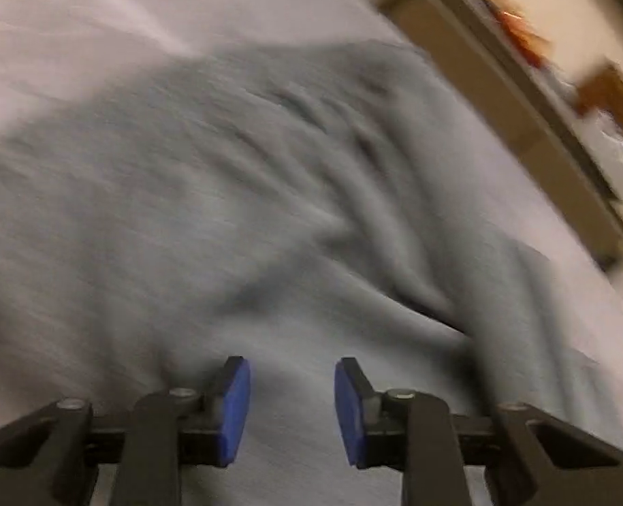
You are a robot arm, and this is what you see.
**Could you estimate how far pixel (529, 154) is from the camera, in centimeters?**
I'd say 149.3 cm.

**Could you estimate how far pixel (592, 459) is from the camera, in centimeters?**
I'd say 7.4 cm.

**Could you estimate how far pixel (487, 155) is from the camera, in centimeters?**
I'd say 50.6 cm.

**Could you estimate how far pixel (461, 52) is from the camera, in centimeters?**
I'd say 133.1 cm.

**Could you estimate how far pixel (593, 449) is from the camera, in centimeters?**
I'd say 7.5 cm.

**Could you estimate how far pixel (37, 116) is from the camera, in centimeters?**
I'd say 16.1 cm.

